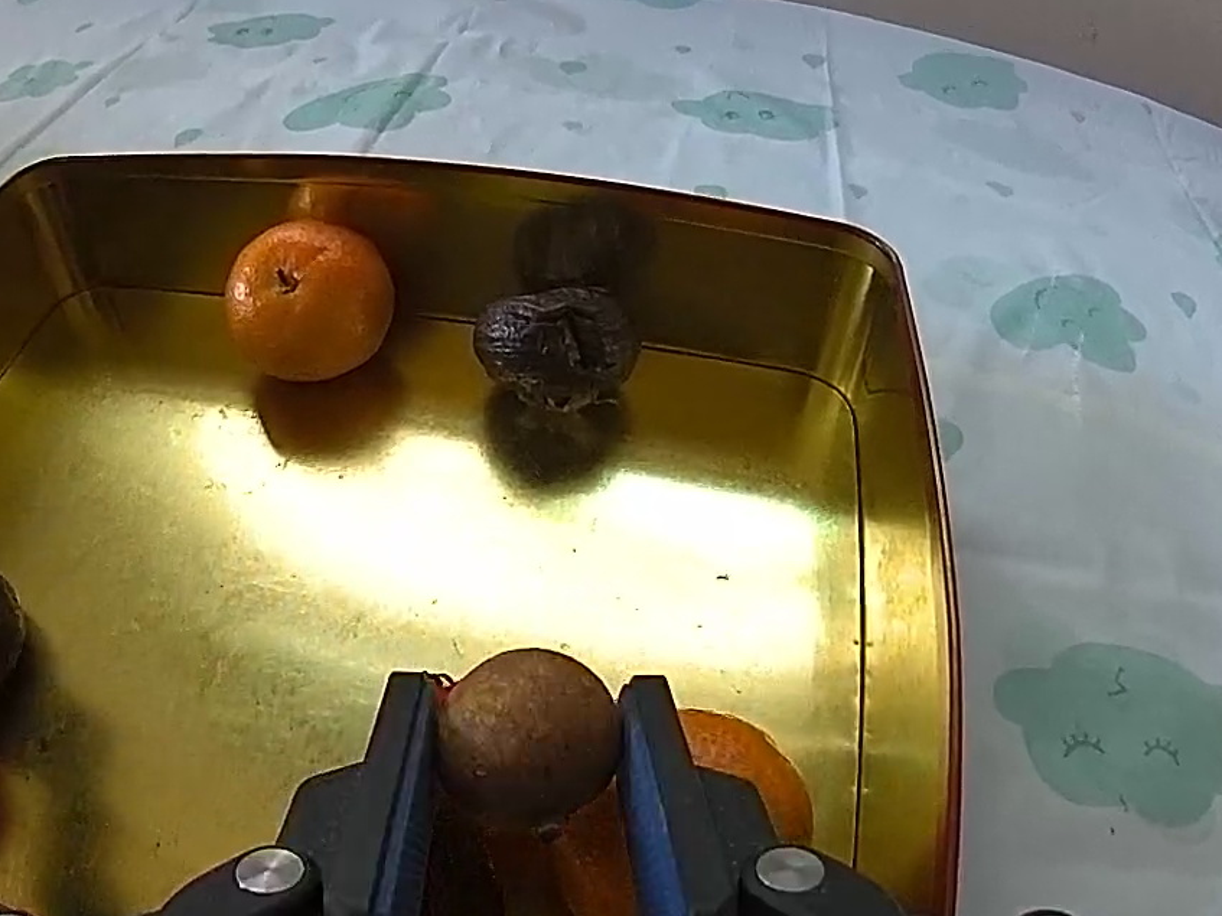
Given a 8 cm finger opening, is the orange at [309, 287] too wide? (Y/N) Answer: N
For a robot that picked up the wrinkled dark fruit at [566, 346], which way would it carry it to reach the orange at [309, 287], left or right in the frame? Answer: left
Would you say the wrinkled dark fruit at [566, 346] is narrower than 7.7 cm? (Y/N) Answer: Y
